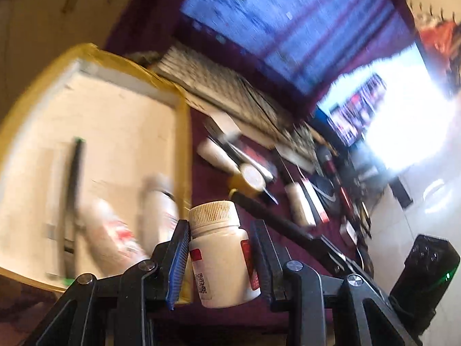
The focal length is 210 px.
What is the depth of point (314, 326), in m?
0.04
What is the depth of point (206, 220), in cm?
10.2
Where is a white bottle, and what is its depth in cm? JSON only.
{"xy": [220, 251], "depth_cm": 9.4}
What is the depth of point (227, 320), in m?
0.17
